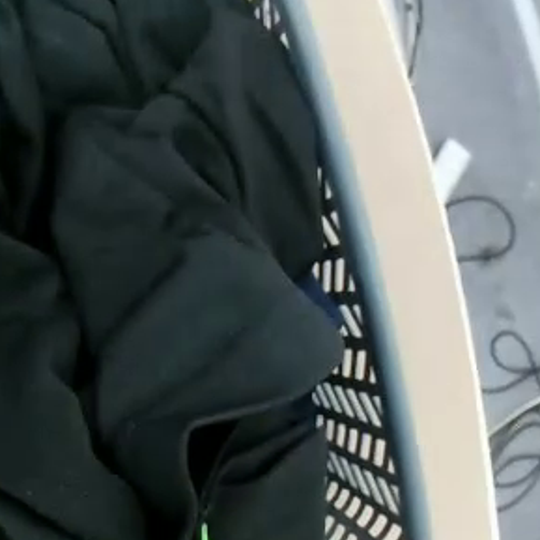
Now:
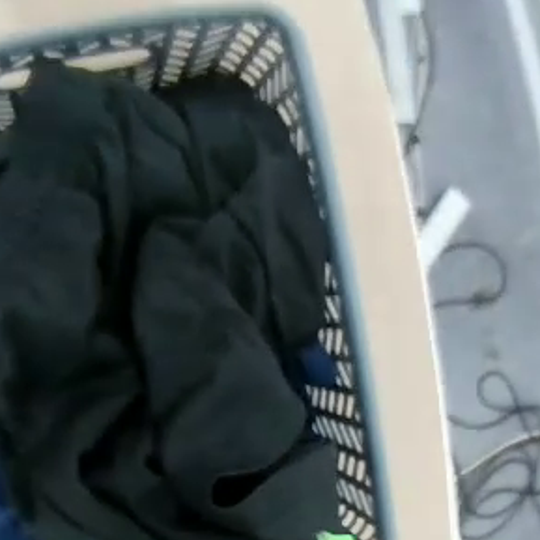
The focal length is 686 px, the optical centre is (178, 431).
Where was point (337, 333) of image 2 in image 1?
[338, 266]
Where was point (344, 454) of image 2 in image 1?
[357, 432]
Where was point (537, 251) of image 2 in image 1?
out of view
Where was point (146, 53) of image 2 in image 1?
out of view
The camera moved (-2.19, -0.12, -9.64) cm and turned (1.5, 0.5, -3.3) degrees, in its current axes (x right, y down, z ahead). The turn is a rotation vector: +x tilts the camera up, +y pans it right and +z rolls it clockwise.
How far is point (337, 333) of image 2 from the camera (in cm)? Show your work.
In image 1: (338, 266)
Lens distortion: too large to triangulate
Estimated depth ≈ 35.0 cm
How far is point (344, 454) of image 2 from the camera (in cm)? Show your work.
In image 1: (357, 432)
Lens distortion: small
Without the rotation = (357, 432) rotated by (-1.5, -0.5, 3.3) degrees = (350, 460)
Shift in x = 350 − 344 = 6 px, too small to triangulate
Estimated depth ≈ 38.0 cm
